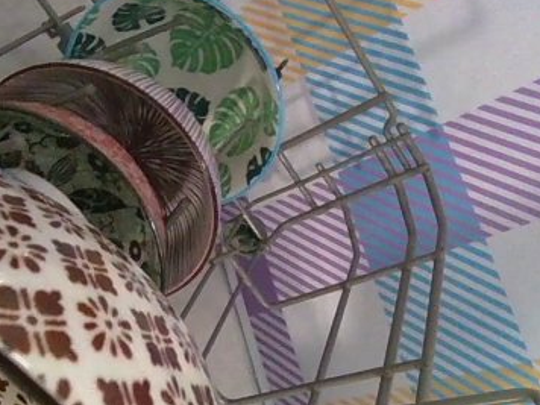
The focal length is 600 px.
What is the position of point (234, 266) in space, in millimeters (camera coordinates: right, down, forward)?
(-26, 45, 419)

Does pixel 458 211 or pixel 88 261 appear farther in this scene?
pixel 458 211

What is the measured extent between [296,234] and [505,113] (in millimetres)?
183

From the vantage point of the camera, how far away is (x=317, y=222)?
1.640 feet

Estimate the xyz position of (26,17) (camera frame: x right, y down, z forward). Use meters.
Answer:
(-0.156, -0.119, 0.376)

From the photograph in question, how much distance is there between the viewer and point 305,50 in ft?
1.677

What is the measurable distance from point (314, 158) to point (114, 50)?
23.9 centimetres

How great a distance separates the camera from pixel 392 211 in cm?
46.7

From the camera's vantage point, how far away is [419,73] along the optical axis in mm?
460

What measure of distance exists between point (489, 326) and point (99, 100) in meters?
0.326

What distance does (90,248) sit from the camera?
7.0 cm

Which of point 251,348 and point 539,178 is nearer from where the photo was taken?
point 539,178

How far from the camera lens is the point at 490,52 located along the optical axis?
434mm

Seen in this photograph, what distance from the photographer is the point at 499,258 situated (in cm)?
42.5

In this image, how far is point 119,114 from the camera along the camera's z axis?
21.5cm

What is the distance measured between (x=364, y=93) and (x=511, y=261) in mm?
166

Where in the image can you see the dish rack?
(398, 275)

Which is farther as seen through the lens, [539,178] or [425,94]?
[425,94]
